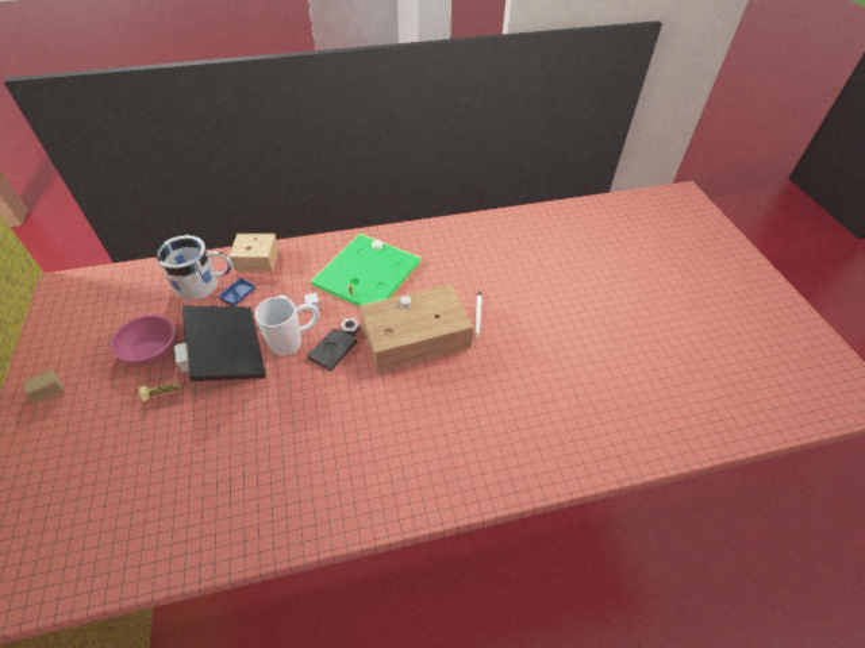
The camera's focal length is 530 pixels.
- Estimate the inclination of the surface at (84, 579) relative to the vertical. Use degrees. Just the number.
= 90
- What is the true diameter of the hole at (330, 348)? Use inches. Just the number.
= 1
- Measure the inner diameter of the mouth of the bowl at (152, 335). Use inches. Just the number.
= 4
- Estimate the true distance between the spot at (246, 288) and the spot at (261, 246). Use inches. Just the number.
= 4
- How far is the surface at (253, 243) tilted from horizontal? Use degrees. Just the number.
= 2
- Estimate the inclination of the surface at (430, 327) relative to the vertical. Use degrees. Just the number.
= 90
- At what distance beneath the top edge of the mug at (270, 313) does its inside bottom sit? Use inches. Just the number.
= 3
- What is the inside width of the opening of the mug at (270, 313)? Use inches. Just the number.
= 3
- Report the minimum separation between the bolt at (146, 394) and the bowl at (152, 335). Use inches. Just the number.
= 2
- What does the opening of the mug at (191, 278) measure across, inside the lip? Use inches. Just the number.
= 3
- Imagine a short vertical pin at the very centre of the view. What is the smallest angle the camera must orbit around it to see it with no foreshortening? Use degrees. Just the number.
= 49
